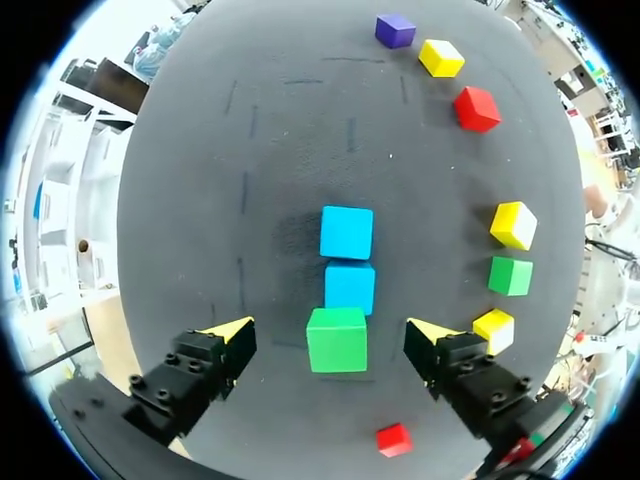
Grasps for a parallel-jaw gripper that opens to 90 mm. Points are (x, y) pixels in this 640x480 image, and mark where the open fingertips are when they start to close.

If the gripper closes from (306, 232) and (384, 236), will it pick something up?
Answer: Yes

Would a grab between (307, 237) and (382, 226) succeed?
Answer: Yes

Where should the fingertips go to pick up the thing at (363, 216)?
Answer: [[308, 232], [382, 234]]

